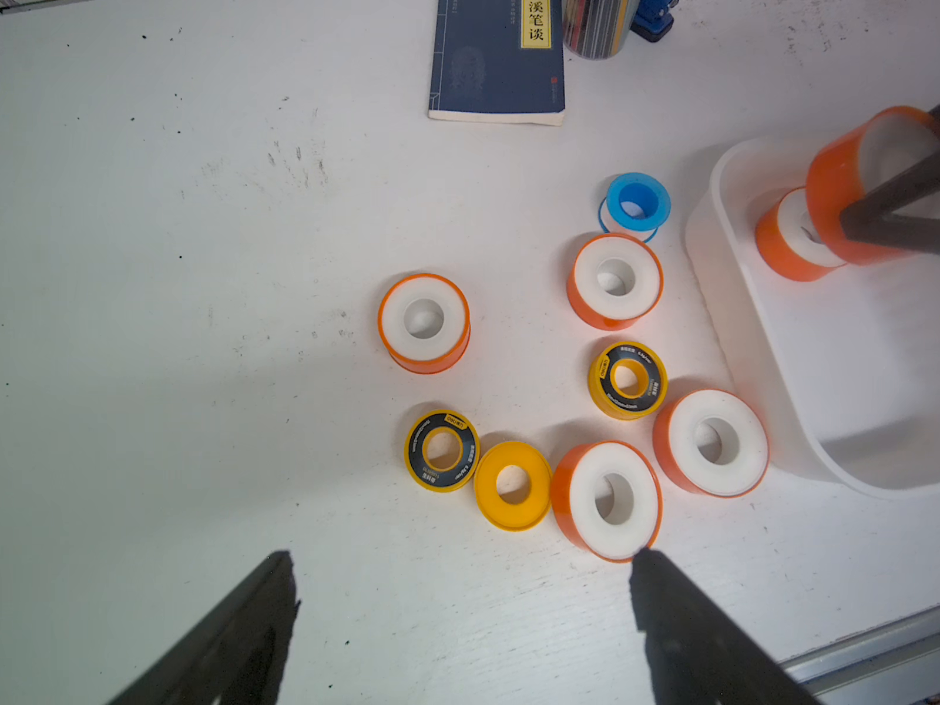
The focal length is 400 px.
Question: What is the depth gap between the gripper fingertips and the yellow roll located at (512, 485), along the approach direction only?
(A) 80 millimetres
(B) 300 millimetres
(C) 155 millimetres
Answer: C

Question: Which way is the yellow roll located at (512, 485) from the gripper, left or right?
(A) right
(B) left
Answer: A

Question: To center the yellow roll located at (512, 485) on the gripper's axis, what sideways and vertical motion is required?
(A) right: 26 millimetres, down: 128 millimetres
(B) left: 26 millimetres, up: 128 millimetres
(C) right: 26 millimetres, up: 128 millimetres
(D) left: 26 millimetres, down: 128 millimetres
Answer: A

